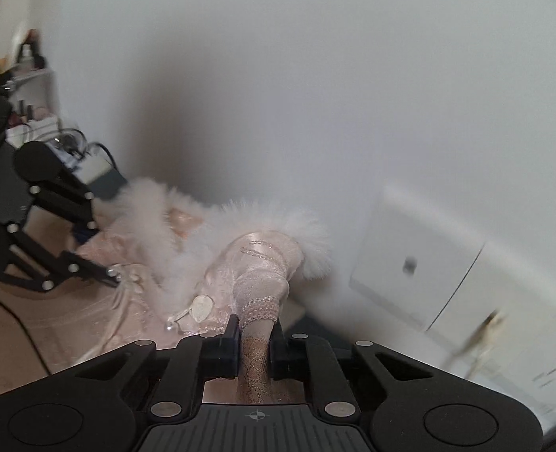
Which one's further back, the surface at <133, 133> or the surface at <337, 314>?
surface at <133, 133>

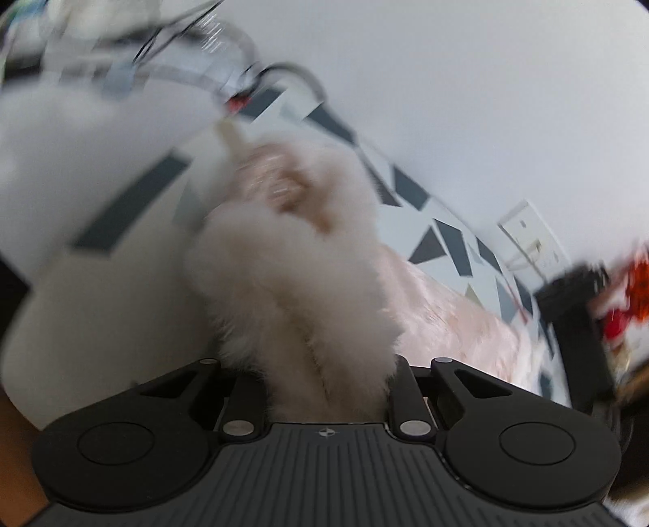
Which one's further back, the surface at <205, 73> or the surface at <412, 80>?
surface at <412, 80>

